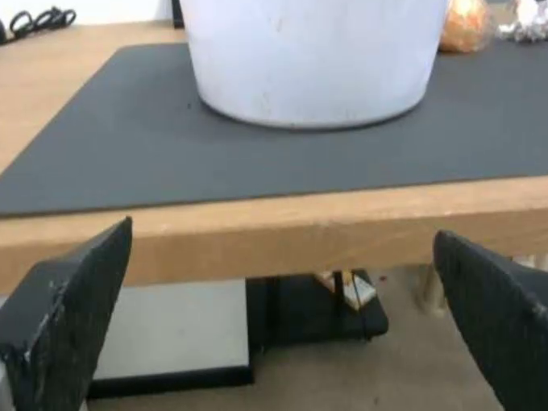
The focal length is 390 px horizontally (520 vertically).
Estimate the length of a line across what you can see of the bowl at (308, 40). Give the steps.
True size ~ 17.4 cm
Opposite edges: (188, 40), (438, 40)
Size in the image = 438 - 188 = 250 px
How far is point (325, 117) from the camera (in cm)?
25.6
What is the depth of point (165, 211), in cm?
19.7
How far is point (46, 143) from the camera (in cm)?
27.0
